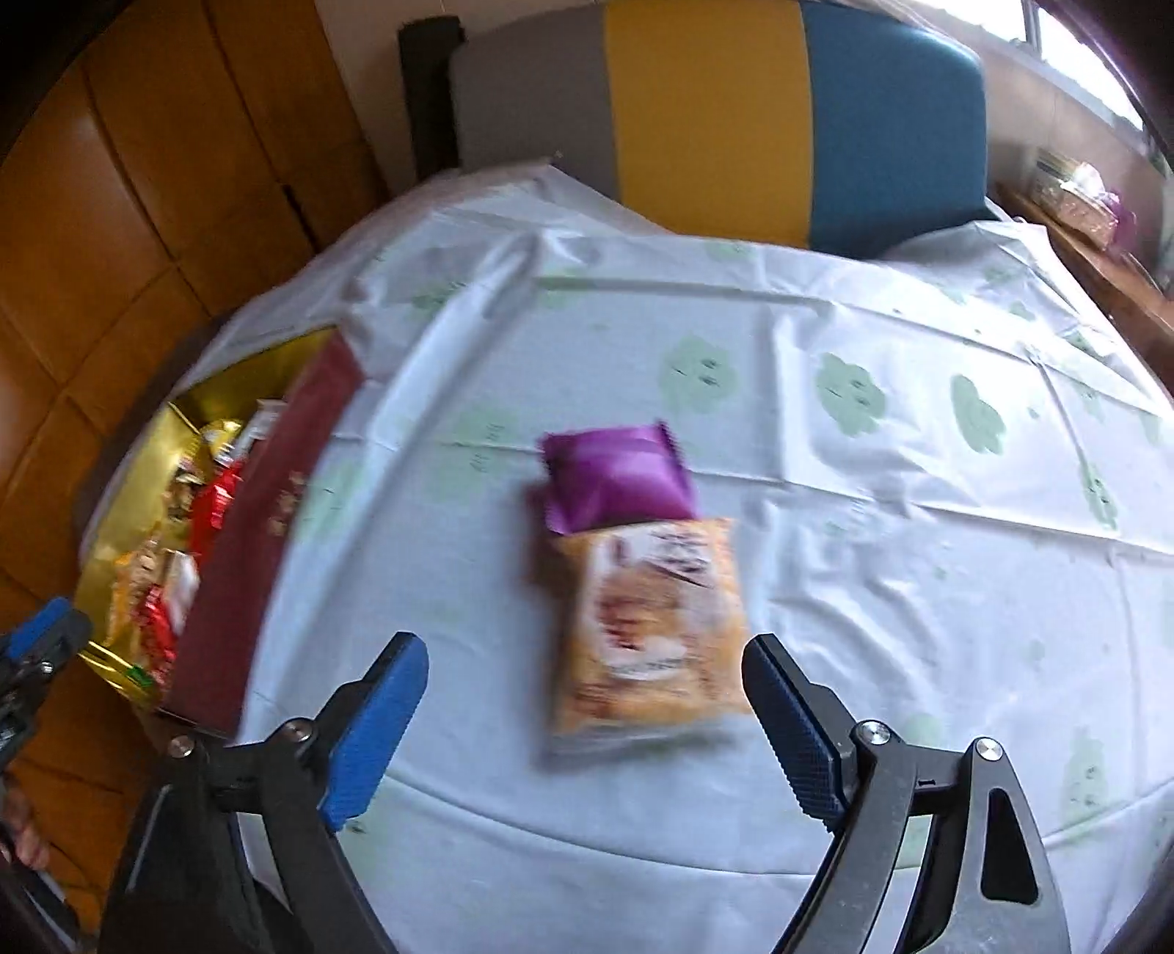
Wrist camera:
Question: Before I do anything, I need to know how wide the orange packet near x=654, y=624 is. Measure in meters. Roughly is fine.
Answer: About 0.06 meters across.

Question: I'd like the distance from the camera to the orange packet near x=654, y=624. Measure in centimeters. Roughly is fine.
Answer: Estimated at 15 centimeters.

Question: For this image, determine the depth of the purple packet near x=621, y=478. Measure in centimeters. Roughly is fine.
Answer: The camera is 18 centimeters from the purple packet near x=621, y=478.

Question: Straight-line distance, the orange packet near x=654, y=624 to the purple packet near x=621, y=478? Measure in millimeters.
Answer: I'd say 59 millimeters.

